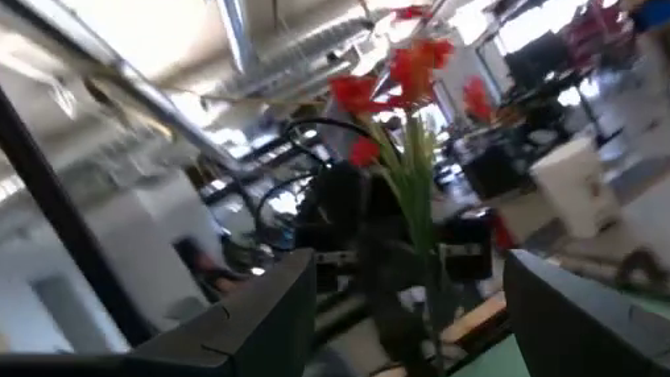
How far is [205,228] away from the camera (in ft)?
16.874

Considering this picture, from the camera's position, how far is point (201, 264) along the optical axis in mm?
5112

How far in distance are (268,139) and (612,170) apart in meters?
3.647

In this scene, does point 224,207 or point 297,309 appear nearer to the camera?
point 297,309

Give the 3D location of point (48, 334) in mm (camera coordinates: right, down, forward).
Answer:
(-3192, 1633, 5030)

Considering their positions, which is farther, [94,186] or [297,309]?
[94,186]

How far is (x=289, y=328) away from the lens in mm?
83

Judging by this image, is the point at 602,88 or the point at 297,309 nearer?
the point at 297,309

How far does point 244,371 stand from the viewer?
6.3 cm

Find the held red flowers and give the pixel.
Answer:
(401, 79)

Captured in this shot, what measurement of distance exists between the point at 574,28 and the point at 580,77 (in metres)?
0.522

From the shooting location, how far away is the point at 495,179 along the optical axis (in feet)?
15.700

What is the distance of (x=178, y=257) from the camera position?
5060mm

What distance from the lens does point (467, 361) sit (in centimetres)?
76.2

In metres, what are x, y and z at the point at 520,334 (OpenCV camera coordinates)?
(0.042, 0.033, 0.093)

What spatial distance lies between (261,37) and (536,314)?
484.7cm

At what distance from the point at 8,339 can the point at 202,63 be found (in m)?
3.518

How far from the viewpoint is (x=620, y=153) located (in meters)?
3.948
